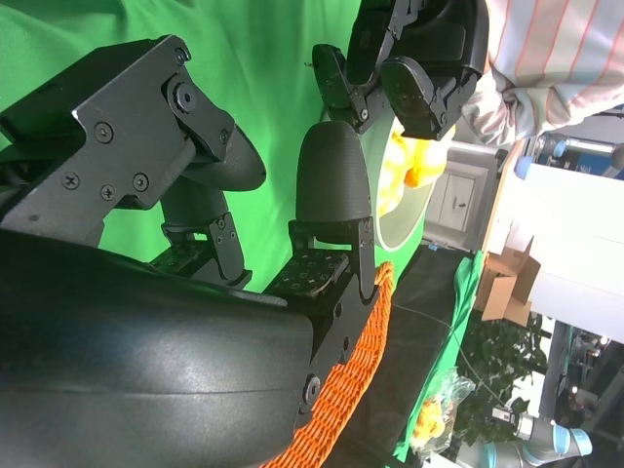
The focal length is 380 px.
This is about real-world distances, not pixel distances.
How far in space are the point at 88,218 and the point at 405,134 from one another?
0.272 m

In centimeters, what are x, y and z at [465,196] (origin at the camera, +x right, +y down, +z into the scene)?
(91.6, -22.3, 230.6)

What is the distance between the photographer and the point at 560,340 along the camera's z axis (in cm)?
455.8

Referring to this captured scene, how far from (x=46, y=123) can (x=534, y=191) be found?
2713mm

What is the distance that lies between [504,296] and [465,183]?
78.6 centimetres

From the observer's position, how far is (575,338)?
4498 mm

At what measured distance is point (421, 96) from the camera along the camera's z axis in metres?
0.243

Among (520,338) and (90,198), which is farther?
(520,338)

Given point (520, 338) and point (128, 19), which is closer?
point (128, 19)

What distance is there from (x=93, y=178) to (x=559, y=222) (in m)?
2.766

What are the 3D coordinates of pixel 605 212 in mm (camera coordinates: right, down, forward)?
(1713, -124, 2208)

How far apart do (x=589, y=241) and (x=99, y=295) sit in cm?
282.9

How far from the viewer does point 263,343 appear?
66 millimetres

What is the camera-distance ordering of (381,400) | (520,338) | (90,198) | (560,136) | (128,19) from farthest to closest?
1. (520,338)
2. (560,136)
3. (381,400)
4. (128,19)
5. (90,198)

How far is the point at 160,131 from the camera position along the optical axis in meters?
0.073

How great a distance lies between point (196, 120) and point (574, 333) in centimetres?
552.7

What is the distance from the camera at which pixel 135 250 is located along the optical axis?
232 millimetres

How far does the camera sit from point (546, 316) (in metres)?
2.620

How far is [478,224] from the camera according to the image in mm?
2319

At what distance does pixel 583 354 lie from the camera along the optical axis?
4.519m

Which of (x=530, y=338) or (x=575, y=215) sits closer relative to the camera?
(x=575, y=215)

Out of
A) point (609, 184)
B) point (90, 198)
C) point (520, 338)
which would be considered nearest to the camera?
point (90, 198)

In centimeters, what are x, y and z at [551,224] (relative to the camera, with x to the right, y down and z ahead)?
(149.0, -5.2, 237.2)
